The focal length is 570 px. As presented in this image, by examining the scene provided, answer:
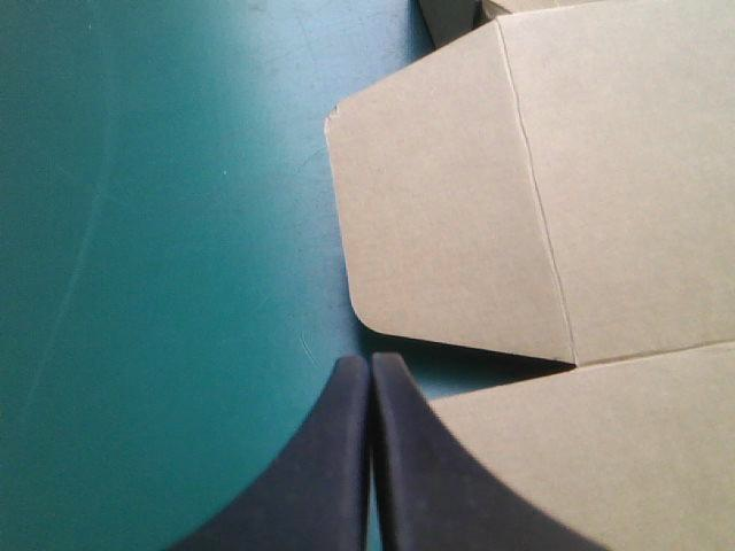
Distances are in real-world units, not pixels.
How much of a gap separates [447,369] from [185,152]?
0.216m

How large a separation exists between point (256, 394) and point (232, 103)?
207 millimetres

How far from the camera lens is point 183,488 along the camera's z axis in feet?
0.852

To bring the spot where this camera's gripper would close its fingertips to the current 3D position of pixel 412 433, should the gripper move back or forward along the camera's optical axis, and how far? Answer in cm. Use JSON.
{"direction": "back", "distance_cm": 3.5}

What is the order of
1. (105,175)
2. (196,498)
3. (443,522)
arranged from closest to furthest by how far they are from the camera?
(443,522) < (196,498) < (105,175)

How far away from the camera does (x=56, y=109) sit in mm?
391

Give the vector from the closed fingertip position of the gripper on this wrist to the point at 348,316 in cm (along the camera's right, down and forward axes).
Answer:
(-0.9, 0.5, 18.3)

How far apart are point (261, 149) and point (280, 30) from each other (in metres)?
0.116

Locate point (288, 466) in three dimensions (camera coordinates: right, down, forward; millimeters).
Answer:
(-10, 30, 77)

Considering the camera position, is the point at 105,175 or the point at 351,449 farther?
the point at 105,175

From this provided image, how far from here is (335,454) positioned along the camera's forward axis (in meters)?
0.080

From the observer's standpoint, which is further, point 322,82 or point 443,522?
point 322,82

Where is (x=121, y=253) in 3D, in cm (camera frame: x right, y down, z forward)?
(-13.9, 0.3, 32.9)

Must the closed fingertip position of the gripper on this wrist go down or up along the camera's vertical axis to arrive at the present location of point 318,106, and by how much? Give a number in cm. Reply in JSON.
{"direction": "up", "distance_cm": 12.8}

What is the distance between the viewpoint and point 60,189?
0.355 metres

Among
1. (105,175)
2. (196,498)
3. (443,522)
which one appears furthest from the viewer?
(105,175)

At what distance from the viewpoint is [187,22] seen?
43.6 cm

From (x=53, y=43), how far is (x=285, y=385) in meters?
0.325

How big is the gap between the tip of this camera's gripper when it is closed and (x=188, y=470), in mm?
180

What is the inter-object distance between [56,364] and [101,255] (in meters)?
0.066

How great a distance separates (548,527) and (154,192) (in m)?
0.333

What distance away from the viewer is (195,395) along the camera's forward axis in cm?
28.3

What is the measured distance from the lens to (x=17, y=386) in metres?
0.289

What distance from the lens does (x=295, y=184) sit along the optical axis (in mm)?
352

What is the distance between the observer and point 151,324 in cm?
30.5

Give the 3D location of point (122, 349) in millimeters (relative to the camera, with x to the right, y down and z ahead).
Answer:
(-125, 53, 298)

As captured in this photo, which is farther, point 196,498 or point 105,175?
point 105,175
